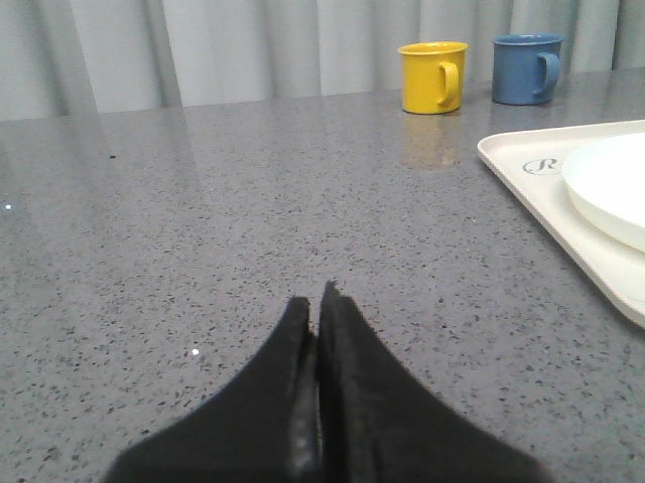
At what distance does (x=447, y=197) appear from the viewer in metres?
0.354

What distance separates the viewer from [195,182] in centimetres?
42.6

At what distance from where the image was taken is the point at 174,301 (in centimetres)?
26.5

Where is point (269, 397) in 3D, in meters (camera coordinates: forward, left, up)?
(0.073, 0.008, -0.027)

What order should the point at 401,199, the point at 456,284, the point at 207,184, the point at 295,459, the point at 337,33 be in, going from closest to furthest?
the point at 295,459 → the point at 456,284 → the point at 401,199 → the point at 207,184 → the point at 337,33

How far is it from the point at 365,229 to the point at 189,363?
0.472 feet

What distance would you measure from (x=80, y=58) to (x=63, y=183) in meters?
0.317

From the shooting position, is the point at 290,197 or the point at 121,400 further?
the point at 290,197

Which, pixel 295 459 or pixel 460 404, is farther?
pixel 460 404

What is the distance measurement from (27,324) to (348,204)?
0.684 ft

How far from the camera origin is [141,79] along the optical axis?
69.1 cm

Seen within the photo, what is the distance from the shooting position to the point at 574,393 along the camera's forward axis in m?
0.186

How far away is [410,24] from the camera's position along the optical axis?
2.216ft

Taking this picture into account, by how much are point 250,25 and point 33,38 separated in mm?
292

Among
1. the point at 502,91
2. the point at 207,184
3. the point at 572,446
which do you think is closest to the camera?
the point at 572,446

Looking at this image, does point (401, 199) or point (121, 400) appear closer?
point (121, 400)

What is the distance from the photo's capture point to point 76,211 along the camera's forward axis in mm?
390

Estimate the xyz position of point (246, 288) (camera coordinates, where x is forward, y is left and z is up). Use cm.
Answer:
(27.0, 4.2, -3.8)

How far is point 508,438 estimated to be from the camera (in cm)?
17.2

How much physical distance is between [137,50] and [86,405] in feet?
1.907

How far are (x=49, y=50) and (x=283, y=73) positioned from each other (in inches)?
12.68

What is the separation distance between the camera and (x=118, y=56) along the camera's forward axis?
26.54 inches

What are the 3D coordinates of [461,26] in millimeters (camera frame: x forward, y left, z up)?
(673, -186, 261)
